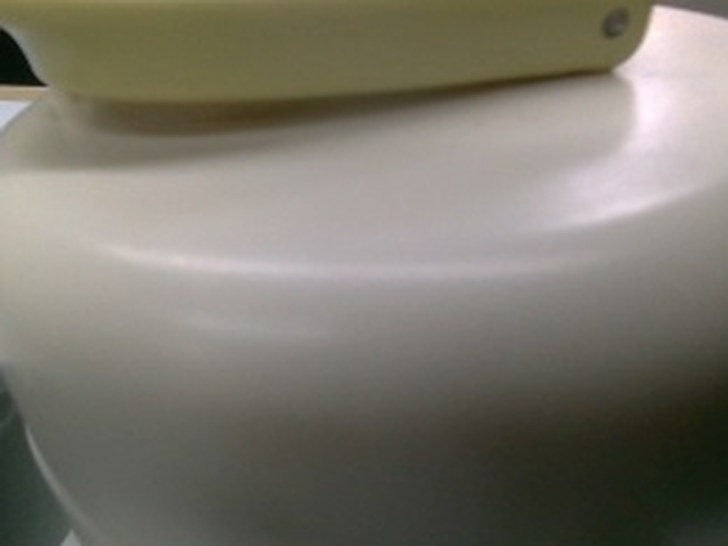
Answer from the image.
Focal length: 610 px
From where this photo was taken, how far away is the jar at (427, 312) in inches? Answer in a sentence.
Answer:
The jar at (427, 312) is at a depth of 1.8 in.
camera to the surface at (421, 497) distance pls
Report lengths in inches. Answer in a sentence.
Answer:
Along the camera's viewing axis, the surface at (421, 497) is 1.9 in out.
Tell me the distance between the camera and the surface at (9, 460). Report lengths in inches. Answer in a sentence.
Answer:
The surface at (9, 460) lies at roughly 2.5 in from the camera.
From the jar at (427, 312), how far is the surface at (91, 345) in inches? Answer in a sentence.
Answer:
The Euclidean distance from the jar at (427, 312) to the surface at (91, 345) measures 1.1 in.
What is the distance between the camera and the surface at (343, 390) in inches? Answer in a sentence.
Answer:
The camera is separated from the surface at (343, 390) by 1.8 in.
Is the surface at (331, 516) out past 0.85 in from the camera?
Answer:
yep
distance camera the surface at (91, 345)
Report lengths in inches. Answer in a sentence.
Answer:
The range from the camera to the surface at (91, 345) is 2.0 in.
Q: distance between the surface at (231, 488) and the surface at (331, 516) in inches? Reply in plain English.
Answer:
Straight-line distance, the surface at (231, 488) to the surface at (331, 516): 0.3 in.
